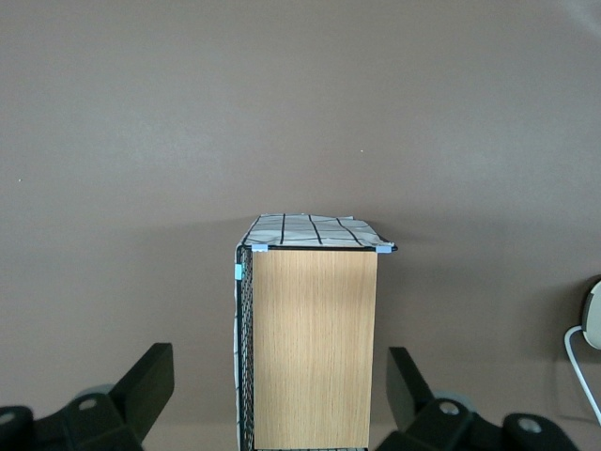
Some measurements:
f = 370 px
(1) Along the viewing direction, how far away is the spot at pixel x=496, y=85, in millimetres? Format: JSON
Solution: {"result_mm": 537}
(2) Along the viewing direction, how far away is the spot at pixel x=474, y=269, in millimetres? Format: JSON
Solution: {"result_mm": 572}
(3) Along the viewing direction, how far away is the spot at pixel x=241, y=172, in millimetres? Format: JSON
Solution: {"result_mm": 544}
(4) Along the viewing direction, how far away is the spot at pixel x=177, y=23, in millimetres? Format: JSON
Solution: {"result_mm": 517}
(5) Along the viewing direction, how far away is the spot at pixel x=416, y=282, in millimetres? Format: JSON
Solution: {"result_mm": 574}
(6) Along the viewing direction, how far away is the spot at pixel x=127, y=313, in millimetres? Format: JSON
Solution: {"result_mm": 565}
